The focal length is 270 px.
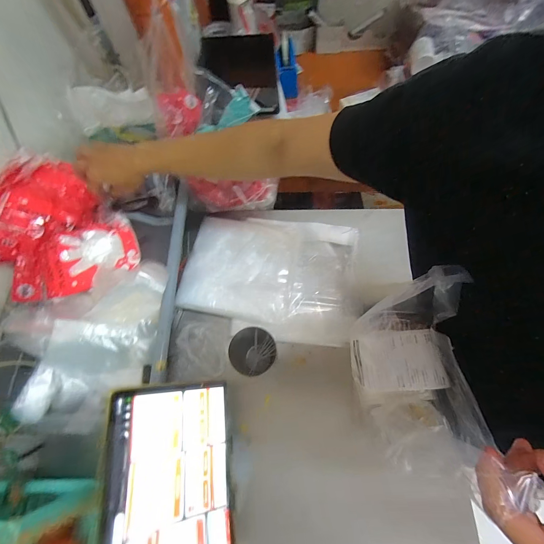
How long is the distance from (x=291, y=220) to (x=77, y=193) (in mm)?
445

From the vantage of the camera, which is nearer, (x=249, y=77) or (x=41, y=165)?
(x=41, y=165)

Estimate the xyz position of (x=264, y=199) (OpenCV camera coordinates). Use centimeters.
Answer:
(-1.7, -16.2, 60.7)

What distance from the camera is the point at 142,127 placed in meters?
0.549

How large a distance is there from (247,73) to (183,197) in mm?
538

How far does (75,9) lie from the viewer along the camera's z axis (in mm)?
566

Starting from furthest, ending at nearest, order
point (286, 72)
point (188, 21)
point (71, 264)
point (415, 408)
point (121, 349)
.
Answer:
point (286, 72) → point (188, 21) → point (71, 264) → point (121, 349) → point (415, 408)

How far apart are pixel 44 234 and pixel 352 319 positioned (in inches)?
23.20

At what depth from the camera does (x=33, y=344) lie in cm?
42.0

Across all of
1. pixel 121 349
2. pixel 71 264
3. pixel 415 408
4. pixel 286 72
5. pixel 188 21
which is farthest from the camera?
pixel 286 72

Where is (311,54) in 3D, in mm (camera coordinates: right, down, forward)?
(131, -725, 909)

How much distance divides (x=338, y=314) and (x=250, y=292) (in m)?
0.176

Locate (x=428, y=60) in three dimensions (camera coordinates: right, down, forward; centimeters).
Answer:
(37.8, -51.1, 65.9)

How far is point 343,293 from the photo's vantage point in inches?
21.37

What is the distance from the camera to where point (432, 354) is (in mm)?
382

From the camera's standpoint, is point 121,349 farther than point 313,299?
No

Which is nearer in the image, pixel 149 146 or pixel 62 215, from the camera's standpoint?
pixel 149 146

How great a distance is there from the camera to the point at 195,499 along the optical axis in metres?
0.353

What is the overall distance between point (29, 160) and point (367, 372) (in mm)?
703

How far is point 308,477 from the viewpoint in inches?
18.61

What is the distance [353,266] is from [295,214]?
0.179 metres

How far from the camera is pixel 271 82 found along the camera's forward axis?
0.904 meters

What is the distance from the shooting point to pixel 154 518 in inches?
12.89
